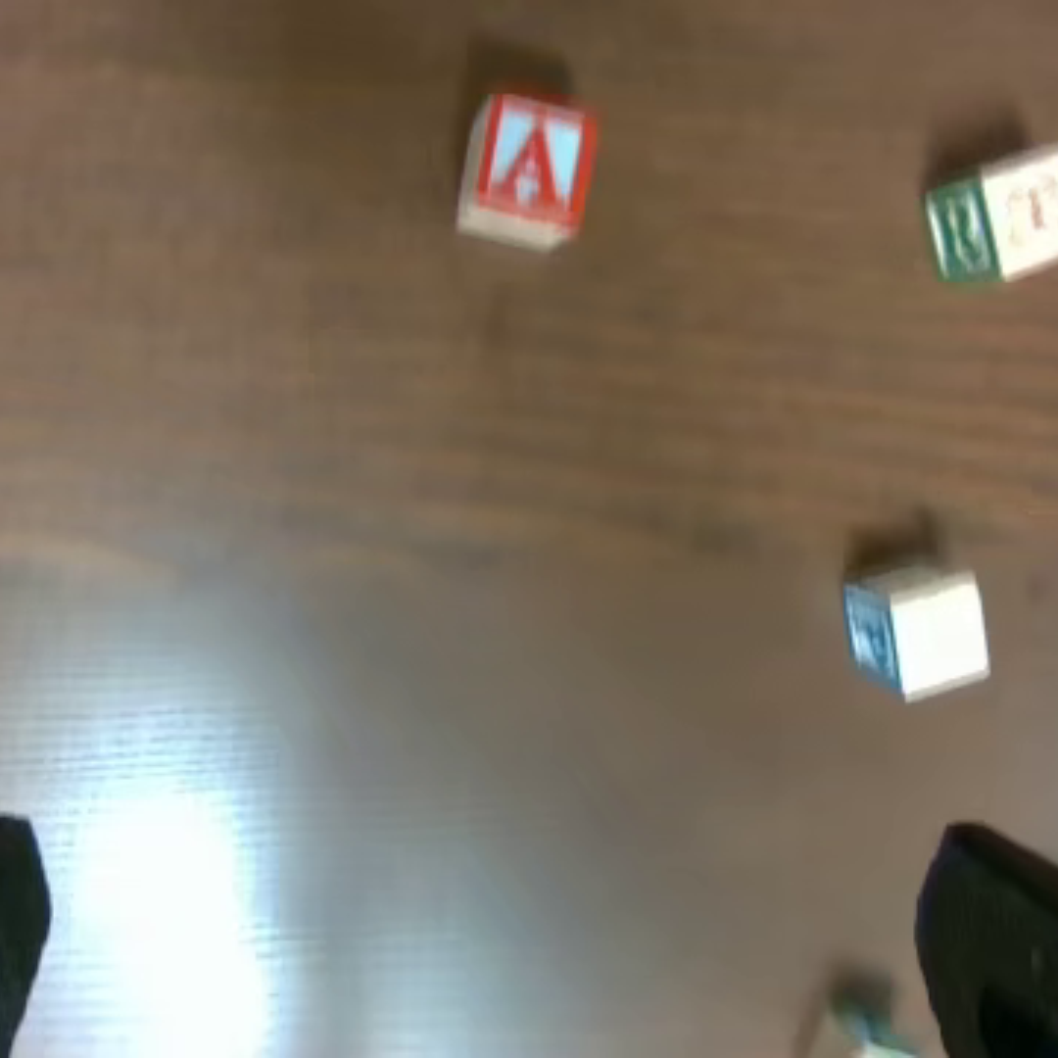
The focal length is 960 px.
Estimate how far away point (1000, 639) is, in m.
0.336
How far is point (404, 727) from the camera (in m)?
0.301
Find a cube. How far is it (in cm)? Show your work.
Location: (1006, 218)
Edge pixels: (989, 167), (1024, 273)
Span in the image = √((1024 - 989)² + (273 - 167)²) = 112 px
Actual span ≈ 3.3 cm
Depth = focal length × actual span / span in the image = 960 × 3.3 / 112 = 28.3 cm
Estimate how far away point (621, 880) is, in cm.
32.3
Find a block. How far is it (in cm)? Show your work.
Location: (536, 136)
Edge pixels: (469, 160), (587, 184)
Span in the image = √((587 - 469)² + (184 - 160)²) = 120 px
Actual span ≈ 3.2 cm
Depth = focal length × actual span / span in the image = 960 × 3.2 / 120 = 25.6 cm
